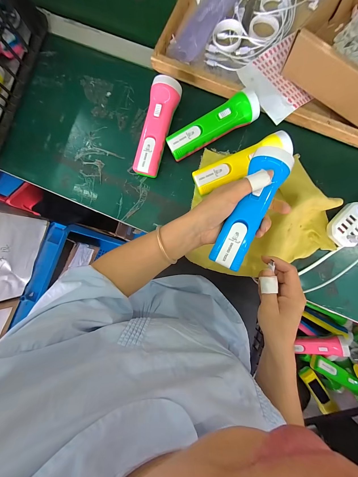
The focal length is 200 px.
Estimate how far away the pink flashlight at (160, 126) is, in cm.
36.5
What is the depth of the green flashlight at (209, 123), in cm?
35.5
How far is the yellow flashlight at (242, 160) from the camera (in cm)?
34.6
